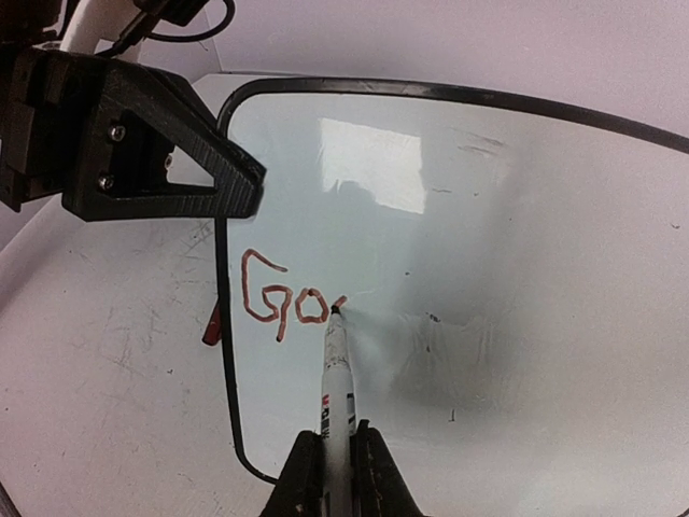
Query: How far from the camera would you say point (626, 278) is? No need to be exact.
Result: 11 centimetres
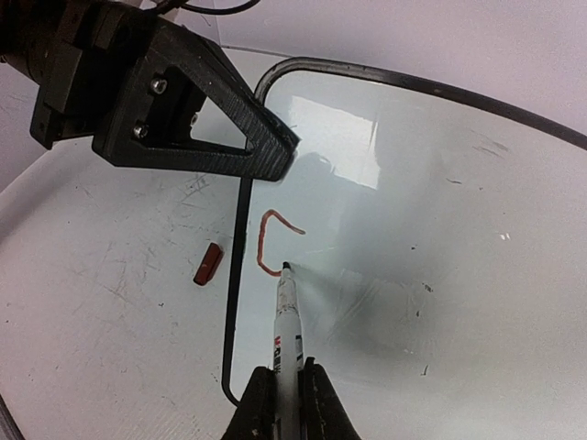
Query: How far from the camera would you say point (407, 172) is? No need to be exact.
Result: 11 centimetres
